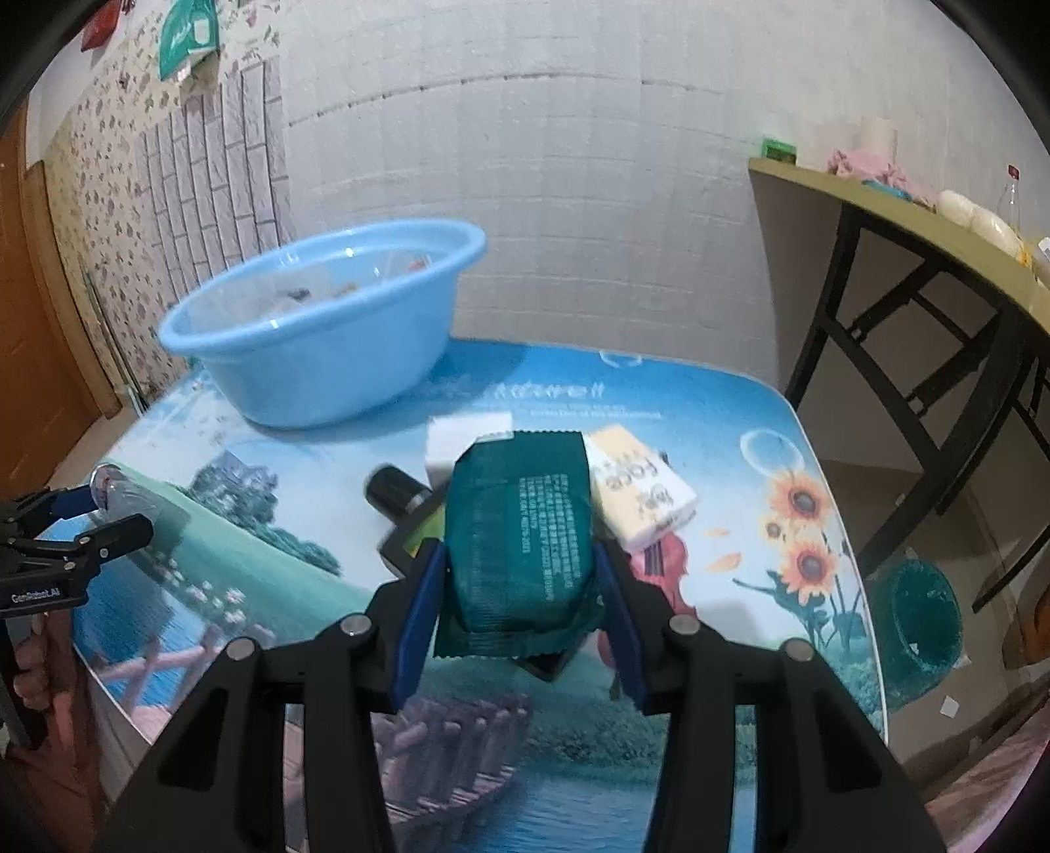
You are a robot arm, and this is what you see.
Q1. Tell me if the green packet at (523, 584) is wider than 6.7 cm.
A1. nope

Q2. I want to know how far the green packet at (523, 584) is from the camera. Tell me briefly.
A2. 10.7 cm, roughly.

